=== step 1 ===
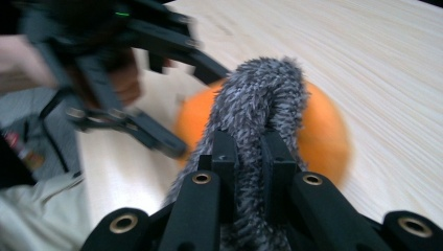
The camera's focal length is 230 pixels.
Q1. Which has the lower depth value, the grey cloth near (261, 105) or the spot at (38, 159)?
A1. The grey cloth near (261, 105)

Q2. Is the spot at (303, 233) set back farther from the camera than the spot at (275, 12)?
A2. No

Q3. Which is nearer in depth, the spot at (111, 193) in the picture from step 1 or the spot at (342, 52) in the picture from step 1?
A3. The spot at (111, 193) in the picture from step 1

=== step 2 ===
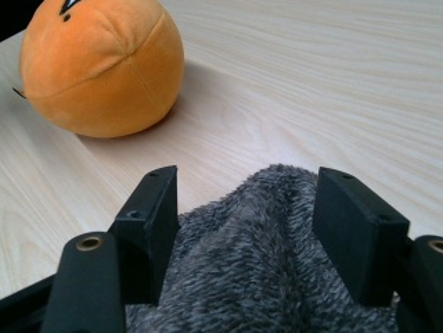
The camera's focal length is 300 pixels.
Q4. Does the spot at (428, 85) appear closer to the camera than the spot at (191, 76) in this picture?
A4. Yes

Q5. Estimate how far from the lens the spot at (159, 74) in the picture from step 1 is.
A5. 330 mm

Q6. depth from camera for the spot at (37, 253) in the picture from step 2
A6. 199 mm

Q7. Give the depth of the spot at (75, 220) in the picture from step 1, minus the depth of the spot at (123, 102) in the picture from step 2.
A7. 97 mm

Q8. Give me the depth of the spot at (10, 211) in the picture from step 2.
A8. 230 mm

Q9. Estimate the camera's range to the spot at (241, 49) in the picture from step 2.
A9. 312 mm

